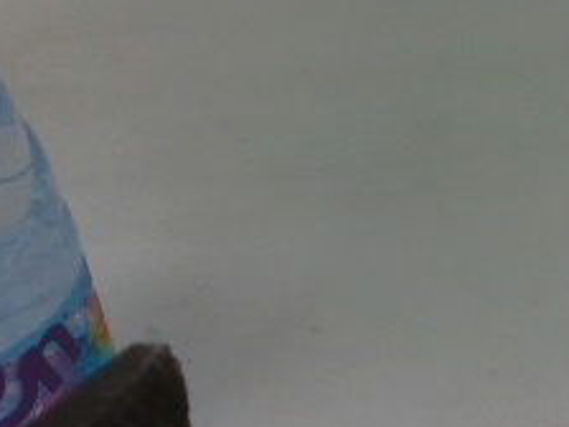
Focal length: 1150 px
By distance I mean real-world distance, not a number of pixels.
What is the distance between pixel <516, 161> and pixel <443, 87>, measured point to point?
6.3cm or so.
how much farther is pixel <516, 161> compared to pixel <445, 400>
9.0cm behind.
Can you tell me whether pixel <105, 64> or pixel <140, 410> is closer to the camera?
Closer: pixel <140, 410>
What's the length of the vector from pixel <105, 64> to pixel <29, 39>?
4.9cm
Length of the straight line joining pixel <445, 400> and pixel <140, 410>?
It comes to 23.4cm.
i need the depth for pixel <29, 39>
That's 55.3cm.
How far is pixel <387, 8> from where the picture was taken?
Depth: 53.7cm.
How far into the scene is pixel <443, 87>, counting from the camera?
Roughly 47.2cm.
